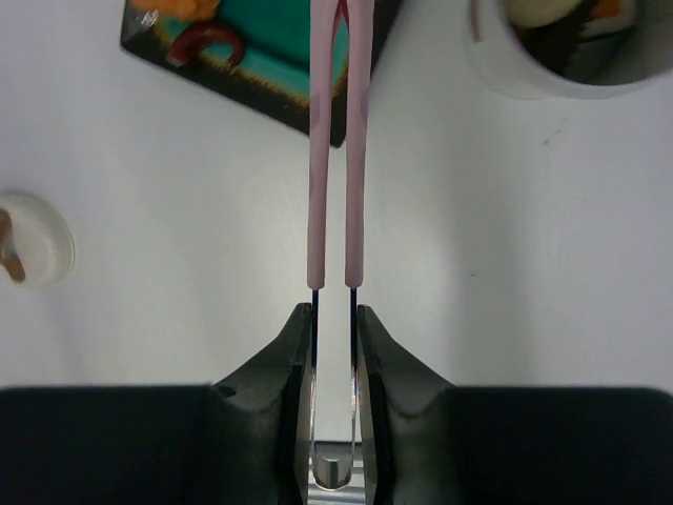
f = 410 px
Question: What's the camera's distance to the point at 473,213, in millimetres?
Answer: ~345 millimetres

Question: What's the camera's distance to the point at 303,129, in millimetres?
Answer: ~333 millimetres

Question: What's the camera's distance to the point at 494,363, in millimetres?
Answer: ~387 millimetres

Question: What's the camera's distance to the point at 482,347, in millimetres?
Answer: ~384 millimetres

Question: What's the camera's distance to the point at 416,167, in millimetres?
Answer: ~342 millimetres

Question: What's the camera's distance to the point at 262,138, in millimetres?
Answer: ~363 millimetres

